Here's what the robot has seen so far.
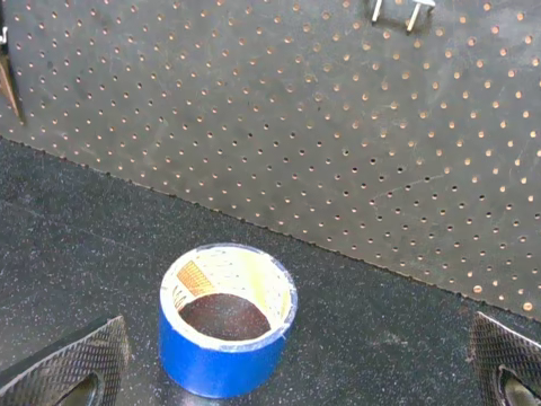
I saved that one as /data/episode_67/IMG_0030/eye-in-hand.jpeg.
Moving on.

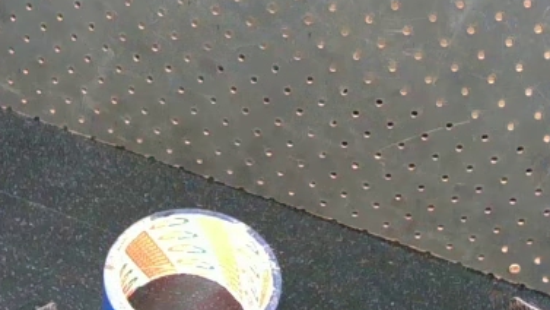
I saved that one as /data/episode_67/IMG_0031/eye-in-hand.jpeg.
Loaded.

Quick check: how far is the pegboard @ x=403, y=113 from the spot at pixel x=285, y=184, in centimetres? They're about 10.6 cm apart.
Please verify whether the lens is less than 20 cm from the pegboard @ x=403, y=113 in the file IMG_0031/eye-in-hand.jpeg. Nope.
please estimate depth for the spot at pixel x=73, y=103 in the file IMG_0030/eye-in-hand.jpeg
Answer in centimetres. That's 38.8 cm.
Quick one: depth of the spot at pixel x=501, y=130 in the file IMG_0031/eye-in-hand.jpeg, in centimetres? About 32.5 cm.
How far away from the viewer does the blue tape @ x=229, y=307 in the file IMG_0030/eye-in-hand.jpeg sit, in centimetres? Around 29.4 cm.
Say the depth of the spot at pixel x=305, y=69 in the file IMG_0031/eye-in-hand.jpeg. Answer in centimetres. 33.6 cm or so.
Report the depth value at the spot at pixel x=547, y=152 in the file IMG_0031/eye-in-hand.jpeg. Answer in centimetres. About 32.5 cm.
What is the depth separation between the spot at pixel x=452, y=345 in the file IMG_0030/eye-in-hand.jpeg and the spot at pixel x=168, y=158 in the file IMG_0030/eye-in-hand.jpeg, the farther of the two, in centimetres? Estimated 8.4 cm.
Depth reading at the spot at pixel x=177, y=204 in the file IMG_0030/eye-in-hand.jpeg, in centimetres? Close to 39.1 cm.
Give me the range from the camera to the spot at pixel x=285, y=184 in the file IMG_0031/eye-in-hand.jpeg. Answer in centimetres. 37.6 cm.
